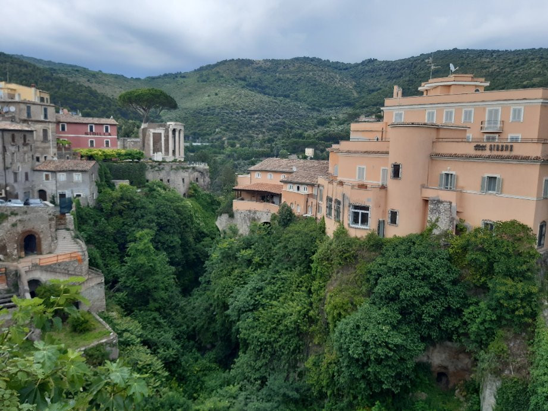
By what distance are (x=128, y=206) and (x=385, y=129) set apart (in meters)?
27.8

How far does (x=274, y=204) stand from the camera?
1734 inches

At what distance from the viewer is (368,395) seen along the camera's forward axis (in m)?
20.7

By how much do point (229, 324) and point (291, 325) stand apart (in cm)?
796

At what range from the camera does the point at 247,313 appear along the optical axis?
28938mm

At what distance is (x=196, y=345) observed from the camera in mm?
34219

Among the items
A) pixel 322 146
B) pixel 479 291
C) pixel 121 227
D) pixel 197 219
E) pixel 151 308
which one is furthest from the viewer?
pixel 322 146

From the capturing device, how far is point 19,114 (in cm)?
4359

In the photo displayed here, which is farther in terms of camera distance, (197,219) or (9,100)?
(197,219)

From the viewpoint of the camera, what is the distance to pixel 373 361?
20.0 metres

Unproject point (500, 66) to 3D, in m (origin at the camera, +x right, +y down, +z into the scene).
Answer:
(37.00, -22.72, 69.06)

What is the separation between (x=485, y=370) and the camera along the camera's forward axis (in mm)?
19000

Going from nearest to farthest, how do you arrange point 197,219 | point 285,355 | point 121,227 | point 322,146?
point 285,355, point 121,227, point 197,219, point 322,146

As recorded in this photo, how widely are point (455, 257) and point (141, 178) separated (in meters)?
42.1

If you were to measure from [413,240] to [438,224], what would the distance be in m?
1.86

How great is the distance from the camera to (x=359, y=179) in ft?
98.8

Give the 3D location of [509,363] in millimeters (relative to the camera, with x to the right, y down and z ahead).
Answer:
(10283, 6881, 18469)

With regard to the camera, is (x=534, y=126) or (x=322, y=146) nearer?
(x=534, y=126)

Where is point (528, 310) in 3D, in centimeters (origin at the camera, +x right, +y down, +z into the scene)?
(1156, 475, 1920)

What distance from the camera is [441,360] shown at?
21.7m

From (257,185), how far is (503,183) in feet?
92.1

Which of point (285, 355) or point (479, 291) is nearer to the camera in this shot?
point (479, 291)

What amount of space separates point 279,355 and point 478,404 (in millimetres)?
11334
